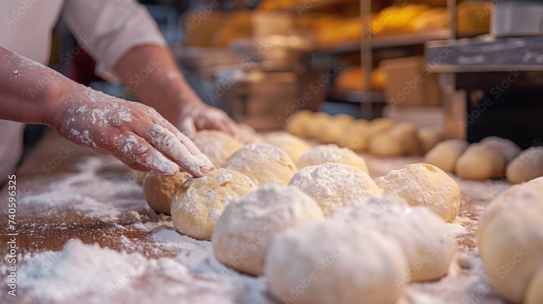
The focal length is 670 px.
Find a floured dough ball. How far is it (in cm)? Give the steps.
Position in the image: (407, 233)
Edges: (356, 202), (450, 261)
Apparent span = √((450 − 356)² + (261 − 202)²) = 111 px
Real span ≈ 9.0 cm
Distance from the camera = focal length × real span ÷ apparent span = 670 × 9.0 ÷ 111 = 54.3 cm
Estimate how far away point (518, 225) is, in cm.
52.2
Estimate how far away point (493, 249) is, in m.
0.53
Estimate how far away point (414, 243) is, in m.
0.54
